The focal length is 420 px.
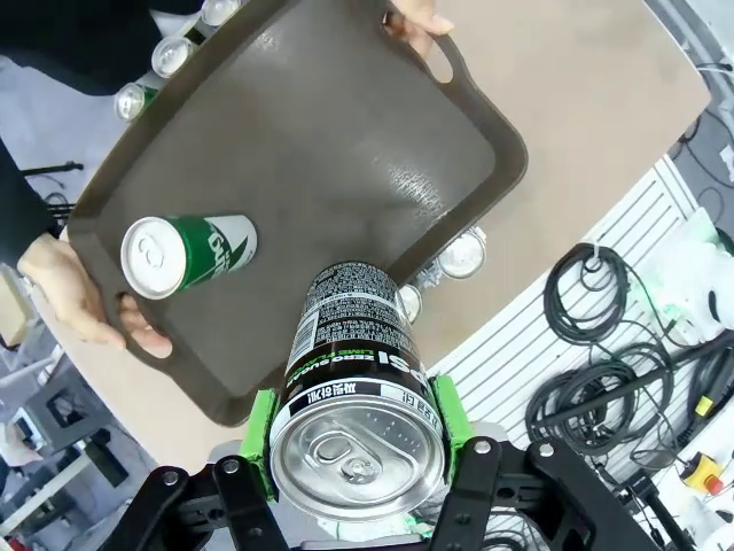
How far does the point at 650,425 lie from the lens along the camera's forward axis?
70.6 cm

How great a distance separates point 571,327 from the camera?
691 mm

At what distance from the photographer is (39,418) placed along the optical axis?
1383mm

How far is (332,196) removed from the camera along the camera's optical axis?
0.363 m

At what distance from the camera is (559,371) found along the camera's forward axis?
720mm

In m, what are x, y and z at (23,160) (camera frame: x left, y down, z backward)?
(1.729, -0.602, -1.537)

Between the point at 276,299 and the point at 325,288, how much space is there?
7.90 inches

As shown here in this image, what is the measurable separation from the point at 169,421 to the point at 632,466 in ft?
3.150

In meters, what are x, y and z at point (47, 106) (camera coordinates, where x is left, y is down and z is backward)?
(1.539, -0.838, -1.472)

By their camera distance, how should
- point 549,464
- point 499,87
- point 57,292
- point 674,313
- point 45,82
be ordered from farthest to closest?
point 45,82
point 674,313
point 499,87
point 57,292
point 549,464

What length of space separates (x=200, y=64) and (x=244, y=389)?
0.325 m

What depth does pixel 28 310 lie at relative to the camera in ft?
5.099

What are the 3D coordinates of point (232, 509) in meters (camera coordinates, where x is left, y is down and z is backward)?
(0.032, 0.056, -0.087)

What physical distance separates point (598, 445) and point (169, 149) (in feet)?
2.864

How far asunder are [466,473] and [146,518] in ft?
0.266

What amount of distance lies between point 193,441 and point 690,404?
1031 mm

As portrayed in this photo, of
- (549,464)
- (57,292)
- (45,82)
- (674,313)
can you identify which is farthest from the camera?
(45,82)

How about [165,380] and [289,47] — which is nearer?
[289,47]

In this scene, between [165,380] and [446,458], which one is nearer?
[446,458]

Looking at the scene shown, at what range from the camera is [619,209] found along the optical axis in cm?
64.7

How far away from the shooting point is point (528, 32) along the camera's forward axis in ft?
1.592

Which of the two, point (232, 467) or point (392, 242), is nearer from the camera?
point (232, 467)

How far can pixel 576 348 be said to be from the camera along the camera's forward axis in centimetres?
70.8
